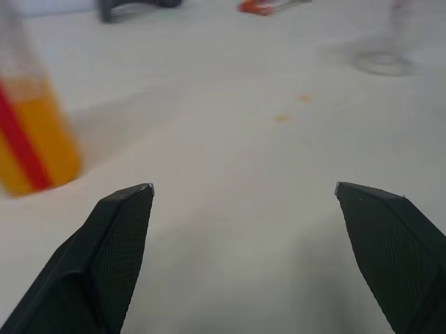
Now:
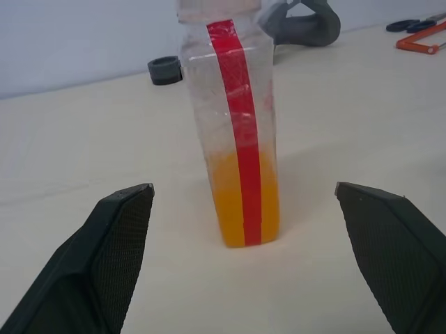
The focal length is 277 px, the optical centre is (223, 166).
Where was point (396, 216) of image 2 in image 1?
on the gripper
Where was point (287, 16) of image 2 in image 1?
out of view
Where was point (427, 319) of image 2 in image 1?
on the gripper
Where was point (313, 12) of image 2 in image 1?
out of view
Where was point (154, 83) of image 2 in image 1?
out of view
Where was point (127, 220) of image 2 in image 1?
on the gripper
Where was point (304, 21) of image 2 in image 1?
out of view
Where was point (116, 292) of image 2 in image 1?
on the gripper
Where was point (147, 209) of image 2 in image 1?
on the gripper
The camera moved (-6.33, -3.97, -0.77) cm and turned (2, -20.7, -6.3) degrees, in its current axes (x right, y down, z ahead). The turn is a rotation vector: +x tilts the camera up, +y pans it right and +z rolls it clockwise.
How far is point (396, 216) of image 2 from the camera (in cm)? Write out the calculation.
Match in image 1: it moves with the camera, so can't triangulate
Estimated depth ≈ 7.0 cm
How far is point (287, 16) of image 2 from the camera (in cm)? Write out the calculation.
Match in image 1: out of view, so can't triangulate
Estimated depth ≈ 49.5 cm
